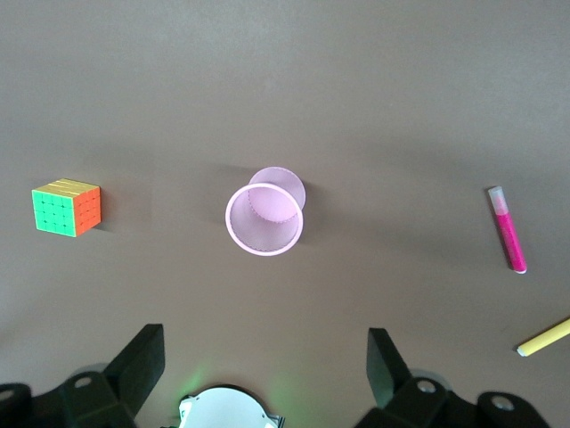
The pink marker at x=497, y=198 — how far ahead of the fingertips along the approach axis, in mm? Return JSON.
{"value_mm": 283}
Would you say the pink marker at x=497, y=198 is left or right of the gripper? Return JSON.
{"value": "right"}
